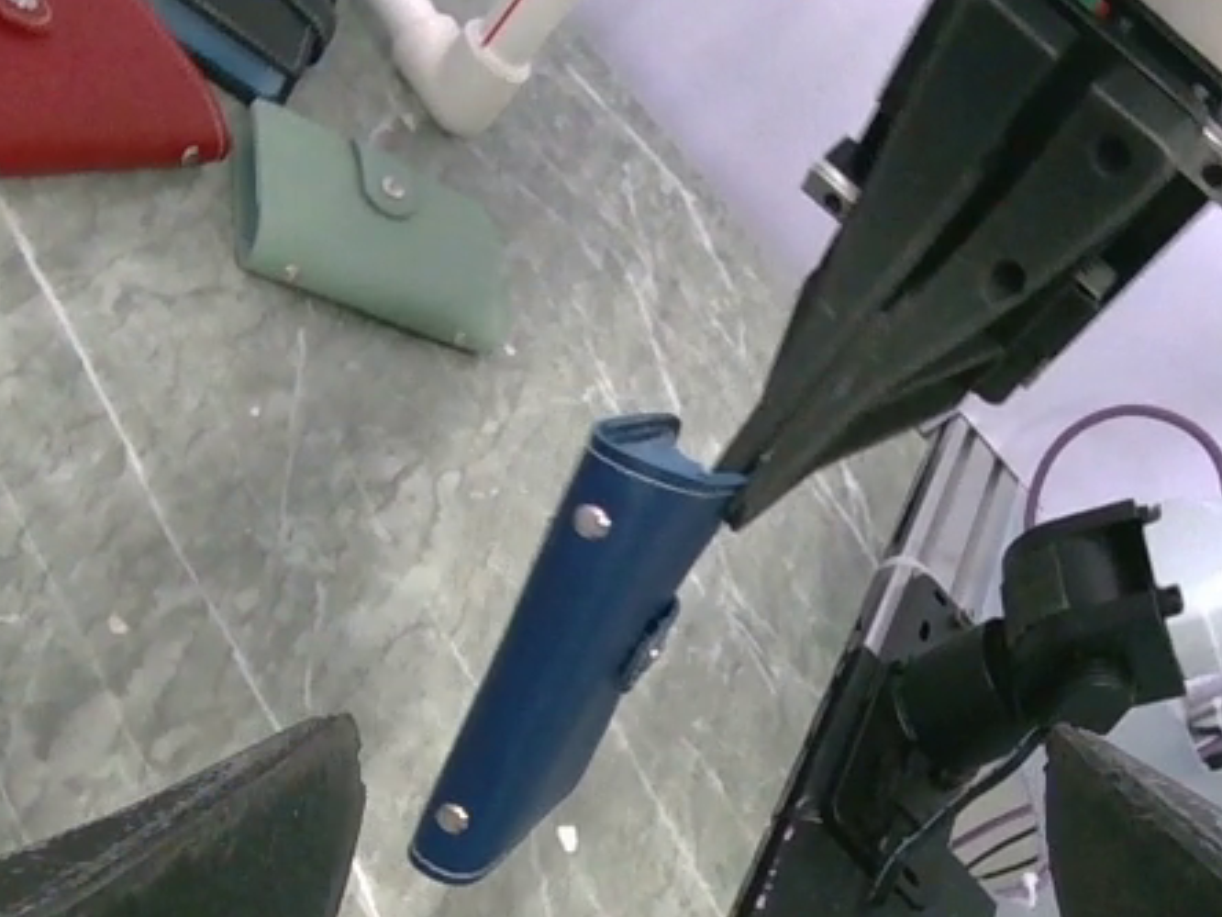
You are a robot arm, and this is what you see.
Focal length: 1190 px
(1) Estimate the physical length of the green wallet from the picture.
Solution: 0.107 m
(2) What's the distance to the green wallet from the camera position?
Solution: 0.458 m
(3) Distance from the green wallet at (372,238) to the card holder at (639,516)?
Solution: 0.280 m
